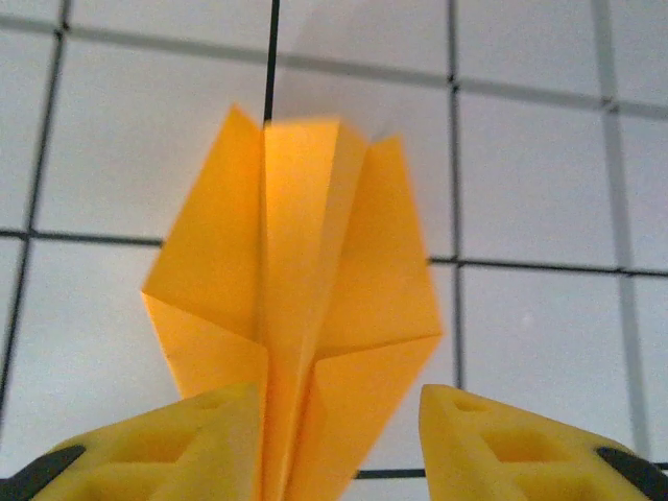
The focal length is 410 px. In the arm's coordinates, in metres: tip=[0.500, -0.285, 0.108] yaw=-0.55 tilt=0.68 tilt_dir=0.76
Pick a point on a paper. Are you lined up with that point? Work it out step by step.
Paper: pixel (288, 286)
Going straight down, the gripper lands at: (297, 373)
Gap right in the picture ≈ -0.004 m
Gap up in the picture ≈ 0.035 m
Picture right, in the arm's axes = (cos(yaw), sin(yaw)) = (cos(-0.55), sin(-0.55)) = (0.853, -0.523)
Picture up, in the arm's axes = (-sin(yaw), cos(yaw)) = (0.523, 0.853)
Move = gap right × picture right + gap up × picture up = -0.004 × (0.853, -0.523) + 0.035 × (0.523, 0.853) = (0.015, 0.032) m
Target = tip + move = (0.500, -0.285) + (0.015, 0.032) = (0.515, -0.253) m
Distance to move = √(0.015² + 0.032²) = 0.035 m
Lined up (within 0.02 m)? 0.035 ≥ 0.02, so no
